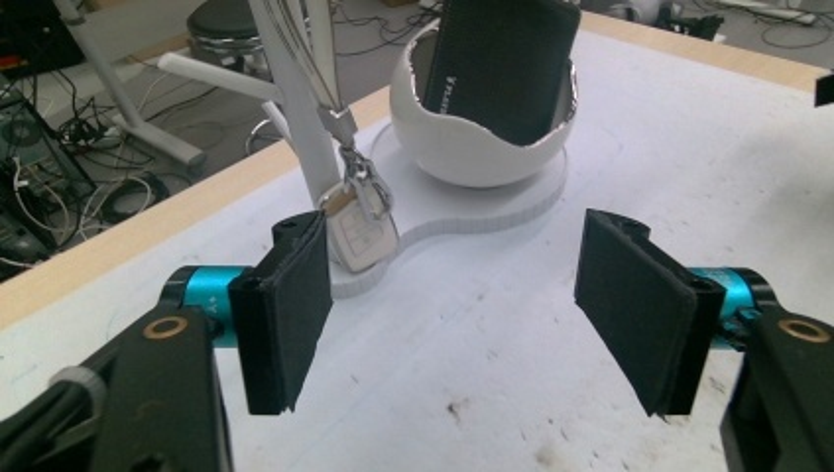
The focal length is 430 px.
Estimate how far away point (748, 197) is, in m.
0.333
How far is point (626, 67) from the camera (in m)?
0.488
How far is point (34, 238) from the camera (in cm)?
118.6
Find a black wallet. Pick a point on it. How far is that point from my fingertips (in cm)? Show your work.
Where the fingertips would meet: at (453, 264), depth ~ 11.4 cm
Black wallet: at (504, 40), depth ~ 28.1 cm
Forward = object depth - fingertip depth = 28.1 - 11.4 = 16.7 cm
Right of the fingertips ~ 4.8 cm
Down from the fingertips ~ -13.7 cm
Distance = sqrt(forward**2 + right**2 + down**2) = sqrt(16.7**2 + 4.8**2 + (-13.7)**2) = 22.1 cm
